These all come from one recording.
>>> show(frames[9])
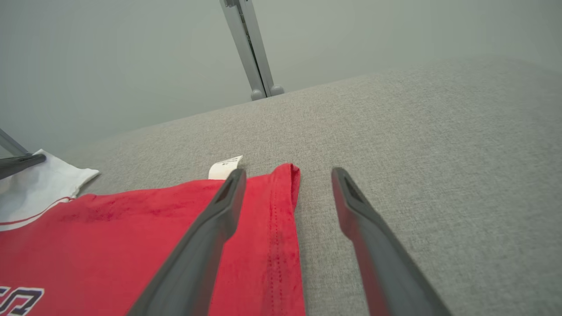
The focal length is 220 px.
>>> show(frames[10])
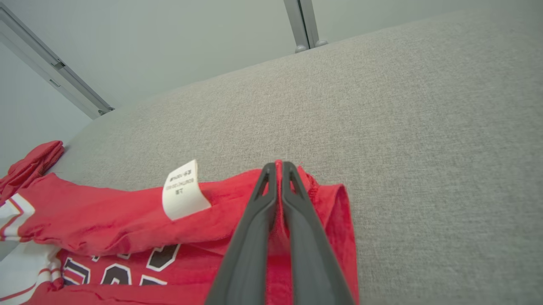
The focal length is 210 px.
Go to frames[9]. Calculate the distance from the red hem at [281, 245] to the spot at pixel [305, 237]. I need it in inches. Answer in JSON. {"value_in": 1.1}
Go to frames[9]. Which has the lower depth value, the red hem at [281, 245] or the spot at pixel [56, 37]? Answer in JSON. {"value": "red hem at [281, 245]"}
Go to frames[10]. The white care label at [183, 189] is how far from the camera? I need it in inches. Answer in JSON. {"value_in": 4.7}
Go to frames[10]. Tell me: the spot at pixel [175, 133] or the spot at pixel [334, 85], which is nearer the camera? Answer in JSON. {"value": "spot at pixel [334, 85]"}
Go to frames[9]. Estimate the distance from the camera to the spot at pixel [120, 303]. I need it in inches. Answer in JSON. {"value_in": 5.7}
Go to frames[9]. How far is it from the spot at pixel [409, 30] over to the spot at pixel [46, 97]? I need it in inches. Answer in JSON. {"value_in": 45.8}
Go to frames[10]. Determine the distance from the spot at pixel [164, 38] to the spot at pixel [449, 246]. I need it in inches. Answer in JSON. {"value_in": 35.7}
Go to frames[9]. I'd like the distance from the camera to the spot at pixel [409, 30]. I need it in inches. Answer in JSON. {"value_in": 23.3}
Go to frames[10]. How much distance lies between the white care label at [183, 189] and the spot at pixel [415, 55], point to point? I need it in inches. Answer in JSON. {"value_in": 11.0}
